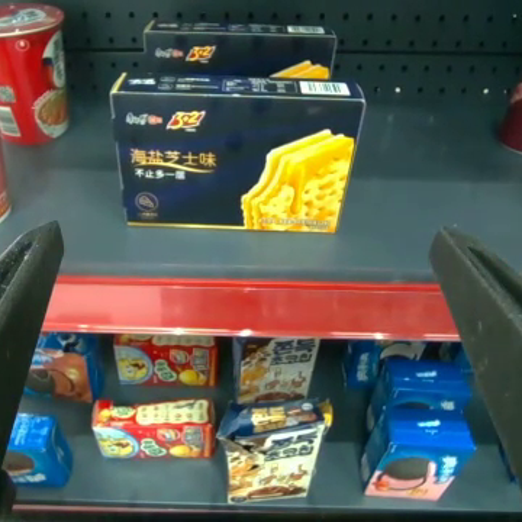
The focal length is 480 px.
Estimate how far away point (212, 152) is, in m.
0.304
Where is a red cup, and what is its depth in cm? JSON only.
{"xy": [7, 35], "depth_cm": 37.3}
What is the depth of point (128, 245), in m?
0.330
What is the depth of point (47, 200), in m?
0.372
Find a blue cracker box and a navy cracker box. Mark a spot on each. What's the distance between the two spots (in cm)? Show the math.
Blue cracker box: pixel (39, 456), depth ≈ 55.7 cm
Navy cracker box: pixel (235, 145), depth ≈ 30.0 cm
Gap in the image plane ≈ 37.1 cm
Depth gap = 55.7 - 30.0 = 25.7 cm
Total distance = sqrt(gap in the image plane^2 + depth gap^2) = sqrt(37.1^2 + 25.7^2) = 45.1 cm
